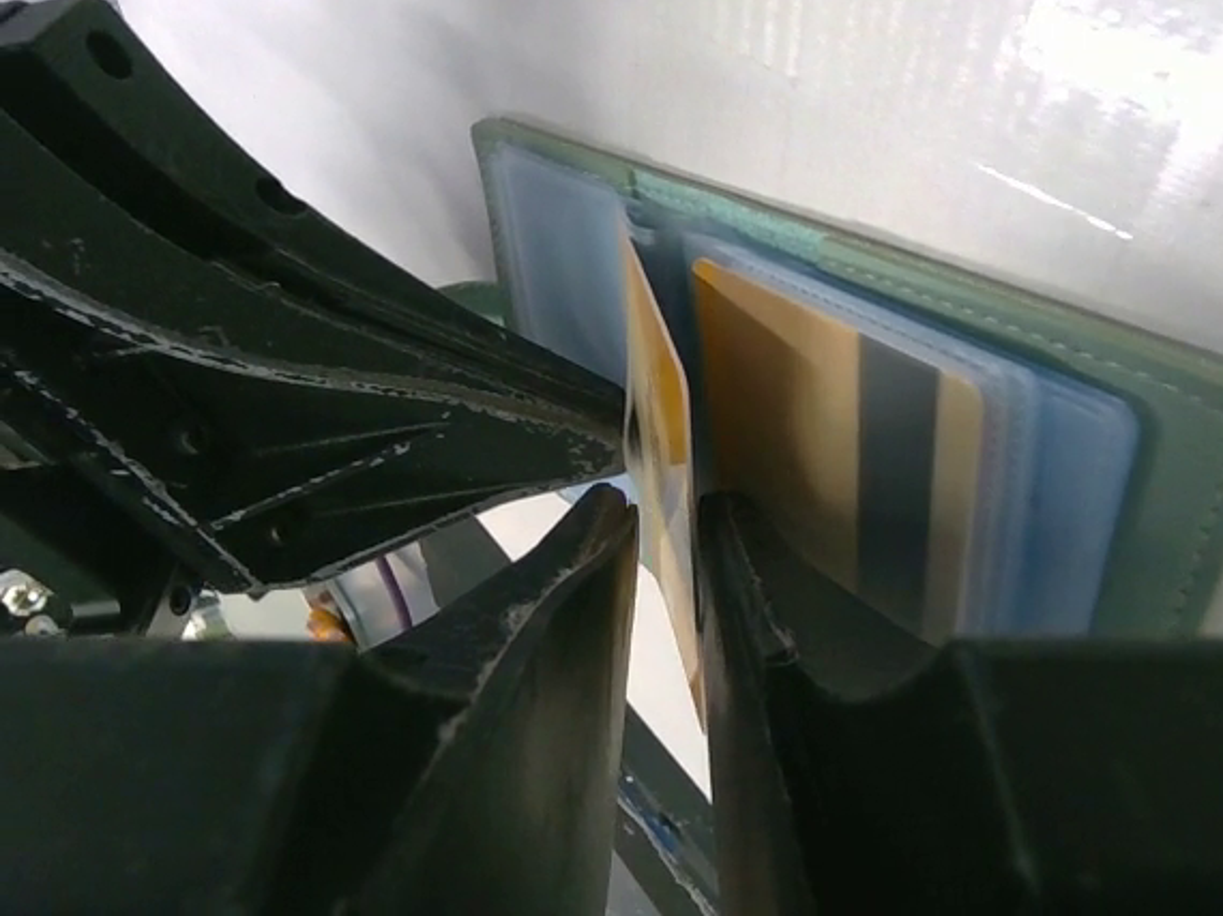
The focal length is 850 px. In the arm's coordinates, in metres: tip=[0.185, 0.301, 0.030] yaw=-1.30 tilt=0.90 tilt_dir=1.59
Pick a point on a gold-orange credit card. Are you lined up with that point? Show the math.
Gold-orange credit card: at (659, 400)
Where the gripper would land if lowered straight down: (667, 500)
Error right in the picture ~ -0.005 m
Error up in the picture ~ 0.019 m
Picture right, in the arm's axes = (cos(yaw), sin(yaw)) = (cos(-1.30), sin(-1.30)) = (0.267, -0.964)
Picture up, in the arm's axes = (-sin(yaw), cos(yaw)) = (0.964, 0.267)
Move = error right * picture right + error up * picture up = -0.005 * (0.267, -0.964) + 0.019 * (0.964, 0.267) = (0.017, 0.010) m
New position = tip + move = (0.185, 0.301) + (0.017, 0.010) = (0.202, 0.311) m
Distance to move = sqrt(0.017**2 + 0.010**2) = 0.01972 m
Lined up (within 0.02 m)? 0.01972 < 0.02, so yes
